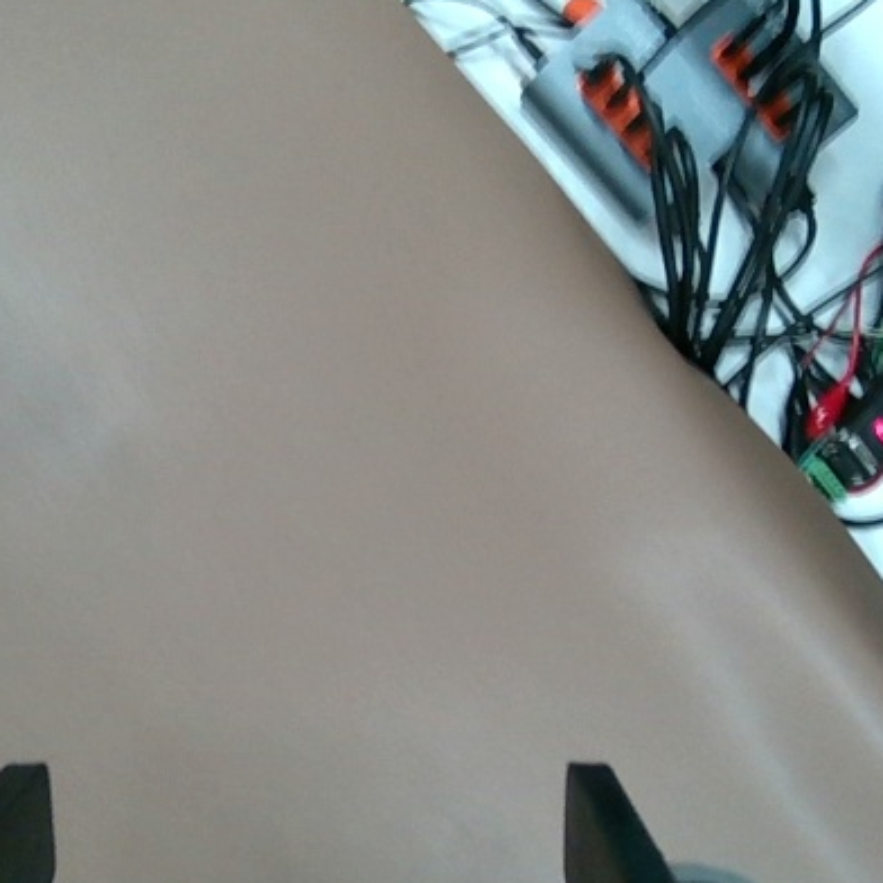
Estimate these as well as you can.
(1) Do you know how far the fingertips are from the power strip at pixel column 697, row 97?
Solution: 17.5 in
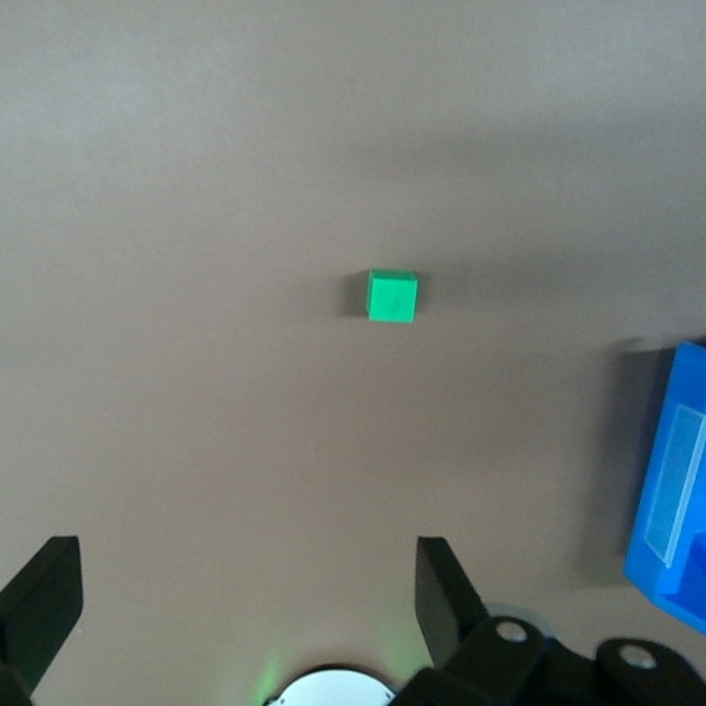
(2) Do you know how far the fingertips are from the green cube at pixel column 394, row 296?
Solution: 13.0 in
